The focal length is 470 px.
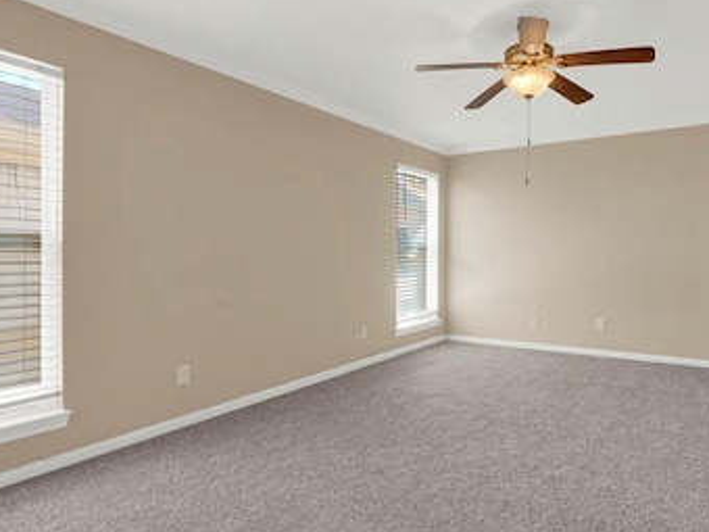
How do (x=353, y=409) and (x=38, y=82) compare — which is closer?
(x=38, y=82)

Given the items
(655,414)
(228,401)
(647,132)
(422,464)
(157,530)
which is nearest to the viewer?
(157,530)

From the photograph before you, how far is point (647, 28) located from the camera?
2530mm

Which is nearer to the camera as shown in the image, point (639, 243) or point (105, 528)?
point (105, 528)

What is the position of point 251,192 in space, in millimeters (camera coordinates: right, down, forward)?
(-715, -553, 3765)

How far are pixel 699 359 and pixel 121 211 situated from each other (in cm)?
506

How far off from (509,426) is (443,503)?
1084 mm

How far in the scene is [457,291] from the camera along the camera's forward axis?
5904mm

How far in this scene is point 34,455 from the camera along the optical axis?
110 inches

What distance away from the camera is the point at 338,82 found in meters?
3.82

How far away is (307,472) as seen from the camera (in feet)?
8.47

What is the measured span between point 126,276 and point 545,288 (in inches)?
162

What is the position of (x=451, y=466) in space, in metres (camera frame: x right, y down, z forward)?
(0.56, 1.09, 2.51)

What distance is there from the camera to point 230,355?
3658 mm

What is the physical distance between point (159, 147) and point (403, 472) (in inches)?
97.4

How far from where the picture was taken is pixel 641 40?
8.79 ft

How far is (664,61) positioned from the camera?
2.97 metres

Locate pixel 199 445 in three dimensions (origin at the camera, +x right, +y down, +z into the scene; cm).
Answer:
(-88, 109, 307)

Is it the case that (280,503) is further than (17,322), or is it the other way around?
(17,322)

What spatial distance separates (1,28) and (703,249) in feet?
17.9

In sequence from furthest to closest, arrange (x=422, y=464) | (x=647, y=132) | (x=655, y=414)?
(x=647, y=132) → (x=655, y=414) → (x=422, y=464)

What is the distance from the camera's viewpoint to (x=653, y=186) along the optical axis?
4393 millimetres

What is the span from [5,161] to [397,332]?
358 cm
